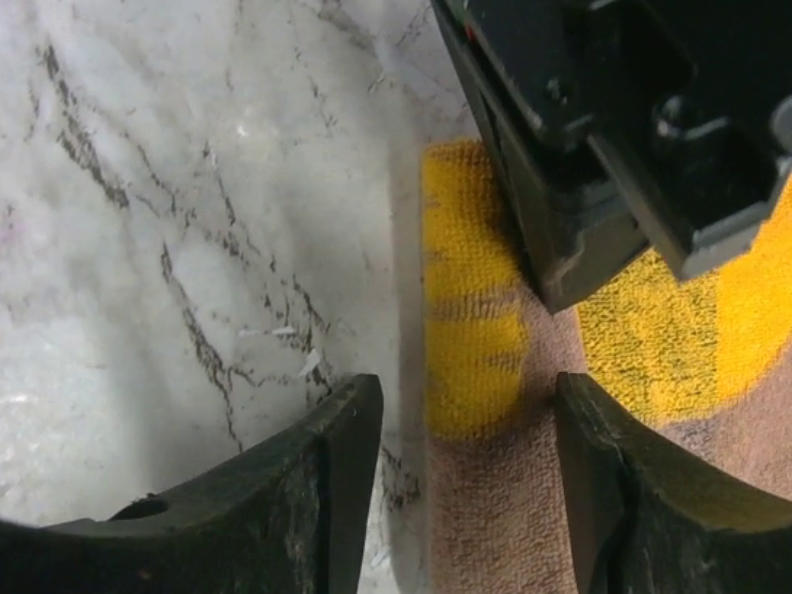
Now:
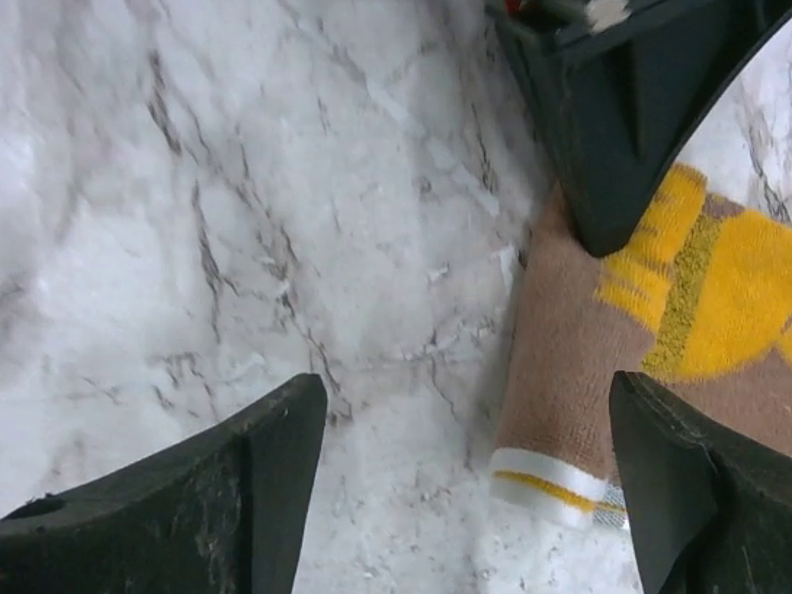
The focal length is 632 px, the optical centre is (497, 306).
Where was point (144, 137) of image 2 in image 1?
[66, 192]
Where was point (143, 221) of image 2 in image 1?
[96, 316]
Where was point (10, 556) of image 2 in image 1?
on the gripper
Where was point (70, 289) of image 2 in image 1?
[17, 438]
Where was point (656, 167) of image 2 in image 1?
moved
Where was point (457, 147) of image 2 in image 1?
hidden
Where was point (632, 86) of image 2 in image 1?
moved
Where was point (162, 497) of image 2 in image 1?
on the gripper
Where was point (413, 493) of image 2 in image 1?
hidden
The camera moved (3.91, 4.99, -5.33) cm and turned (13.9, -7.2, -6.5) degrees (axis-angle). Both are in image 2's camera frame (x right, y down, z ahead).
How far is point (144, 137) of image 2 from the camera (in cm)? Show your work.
In image 1: (66, 192)
Lens distortion: small
Corrected for the turn = (66, 192) rotated by (-13.9, 7.2, 6.5) degrees = (187, 310)
Parallax in y = 310 - 137 = 173 px
Pixels from centre = 310 - 306 = 4 px
Depth = (focal length * move down - pixels from centre * move ahead) / parallax = (632 * 4.99 - 4 * (-5.33)) / 173 = (3153.68 - (-21.32)) / 173 = 3175 / 173 = 18.4 cm
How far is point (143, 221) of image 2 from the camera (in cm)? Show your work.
In image 1: (96, 316)
Lens distortion: small
Corrected for the turn = (96, 316) rotated by (-13.9, 7.2, 6.5) degrees = (185, 427)
Parallax in y = 427 - 221 = 206 px
Pixels from centre = 427 - 306 = 121 px
Depth = (focal length * move down - pixels from centre * move ahead) / parallax = (632 * 4.99 - 121 * (-5.33)) / 206 = (3153.68 - (-644.93)) / 206 = 3798.61 / 206 = 18.4 cm
